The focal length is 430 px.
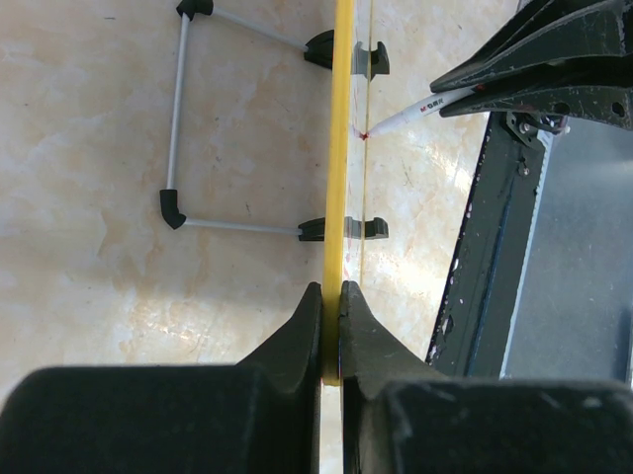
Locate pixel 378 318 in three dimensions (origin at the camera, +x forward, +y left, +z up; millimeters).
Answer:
(383, -56, -73)

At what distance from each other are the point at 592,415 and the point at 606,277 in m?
0.768

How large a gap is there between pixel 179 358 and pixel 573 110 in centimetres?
27.1

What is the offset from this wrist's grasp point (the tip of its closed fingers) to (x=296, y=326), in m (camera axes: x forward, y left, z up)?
(-0.047, 0.011, -0.002)

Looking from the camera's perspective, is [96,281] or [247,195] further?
[247,195]

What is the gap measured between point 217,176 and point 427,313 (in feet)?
0.809

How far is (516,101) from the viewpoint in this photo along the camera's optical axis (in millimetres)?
230

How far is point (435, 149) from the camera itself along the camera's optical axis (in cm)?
43.6

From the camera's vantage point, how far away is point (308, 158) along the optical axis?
0.345m

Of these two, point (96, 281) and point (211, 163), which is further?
point (211, 163)

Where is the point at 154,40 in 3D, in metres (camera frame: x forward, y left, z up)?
(0.280, 0.105, 0.128)

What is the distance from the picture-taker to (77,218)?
0.251 m

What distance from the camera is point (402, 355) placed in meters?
0.083

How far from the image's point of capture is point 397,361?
80 millimetres

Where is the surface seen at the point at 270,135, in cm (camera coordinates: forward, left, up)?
(32.6, 3.5, 7.7)

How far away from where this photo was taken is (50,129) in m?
0.245

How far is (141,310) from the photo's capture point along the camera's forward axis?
0.883 ft

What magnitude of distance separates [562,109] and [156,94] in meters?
0.240

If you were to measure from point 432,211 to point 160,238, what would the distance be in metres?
0.267

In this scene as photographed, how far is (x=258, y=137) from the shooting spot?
320 millimetres

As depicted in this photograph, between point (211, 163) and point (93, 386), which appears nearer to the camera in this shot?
point (93, 386)

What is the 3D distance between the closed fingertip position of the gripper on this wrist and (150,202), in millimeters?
173

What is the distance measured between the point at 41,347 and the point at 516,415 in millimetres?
271

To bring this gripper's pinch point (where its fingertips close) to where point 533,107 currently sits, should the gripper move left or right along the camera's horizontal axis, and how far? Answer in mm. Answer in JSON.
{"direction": "right", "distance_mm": 112}

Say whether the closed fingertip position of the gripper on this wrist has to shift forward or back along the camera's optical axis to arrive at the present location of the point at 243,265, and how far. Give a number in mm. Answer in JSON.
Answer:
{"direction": "forward", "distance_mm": 160}

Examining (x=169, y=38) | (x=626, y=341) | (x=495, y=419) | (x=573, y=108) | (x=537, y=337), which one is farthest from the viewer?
(x=626, y=341)

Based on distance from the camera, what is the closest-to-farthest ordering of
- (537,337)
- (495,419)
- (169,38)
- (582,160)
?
(495,419)
(169,38)
(537,337)
(582,160)
